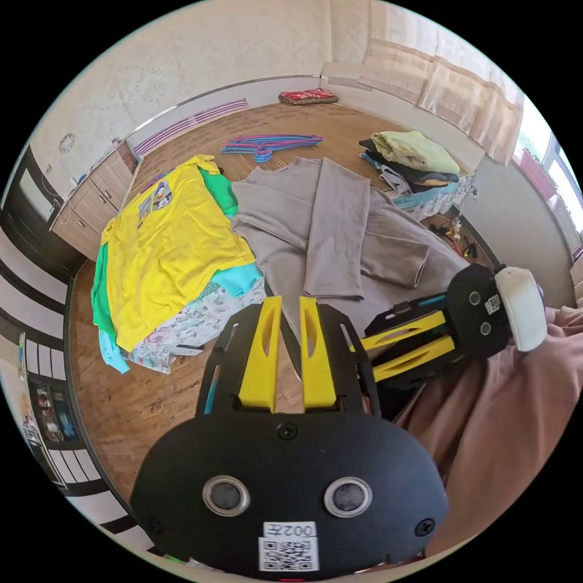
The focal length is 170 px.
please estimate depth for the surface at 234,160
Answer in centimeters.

63 cm

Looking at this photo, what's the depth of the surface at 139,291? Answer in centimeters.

36 cm

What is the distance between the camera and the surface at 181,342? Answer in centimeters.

56 cm

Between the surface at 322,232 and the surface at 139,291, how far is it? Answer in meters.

0.52 m

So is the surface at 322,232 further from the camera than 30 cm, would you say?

yes

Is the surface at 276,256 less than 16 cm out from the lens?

no

